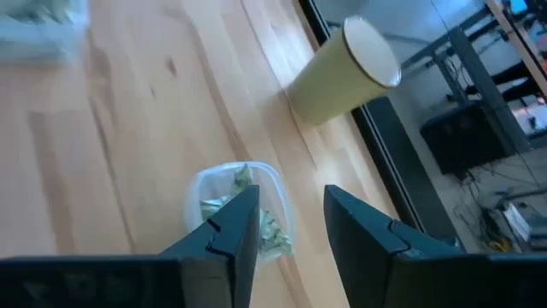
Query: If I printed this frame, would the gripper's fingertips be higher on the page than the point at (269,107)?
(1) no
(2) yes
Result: 1
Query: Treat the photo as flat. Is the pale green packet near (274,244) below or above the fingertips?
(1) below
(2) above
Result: 1
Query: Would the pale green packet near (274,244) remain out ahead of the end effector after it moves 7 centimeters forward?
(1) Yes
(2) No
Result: 1
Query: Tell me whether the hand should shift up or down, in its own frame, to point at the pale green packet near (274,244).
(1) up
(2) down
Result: 2
